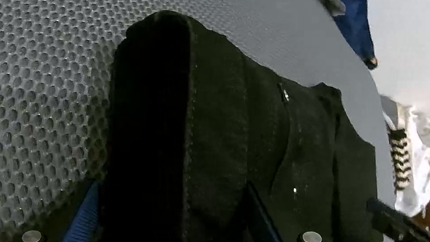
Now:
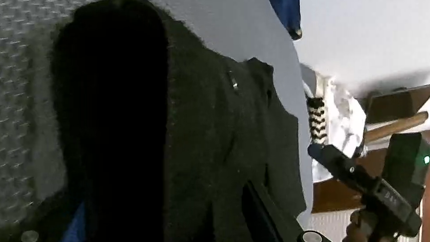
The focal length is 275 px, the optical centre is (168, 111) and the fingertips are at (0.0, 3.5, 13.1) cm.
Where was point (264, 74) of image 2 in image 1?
[331, 97]
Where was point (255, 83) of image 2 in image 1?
[323, 106]
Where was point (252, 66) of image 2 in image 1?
[319, 90]
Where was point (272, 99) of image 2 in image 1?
[342, 123]
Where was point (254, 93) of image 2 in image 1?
[320, 115]
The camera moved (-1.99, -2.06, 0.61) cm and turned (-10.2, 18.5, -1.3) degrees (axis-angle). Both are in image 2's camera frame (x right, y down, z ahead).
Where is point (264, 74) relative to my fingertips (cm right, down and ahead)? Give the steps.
Same point in image 1: (331, 97)
Lens distortion: too large to triangulate
Estimated depth: about 33.1 cm
Right of the camera: about 12.2 cm
Down from the camera: about -4.7 cm
Offset = (right, down, depth) - fingertips = (12.2, -4.7, 33.1) - (0.0, 3.5, 13.1) = (12.2, -8.2, 20.0) cm
Between the fingers? no
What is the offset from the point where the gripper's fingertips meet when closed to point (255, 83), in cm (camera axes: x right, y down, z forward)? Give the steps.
Same point in image 1: (323, 106)
Lens distortion: too large to triangulate
Estimated depth: about 31.0 cm
Right of the camera: about 10.2 cm
Down from the camera: about -3.3 cm
Offset = (right, down, depth) - fingertips = (10.2, -3.3, 31.0) - (0.0, 3.5, 13.1) = (10.2, -6.8, 17.9) cm
Between the fingers? no
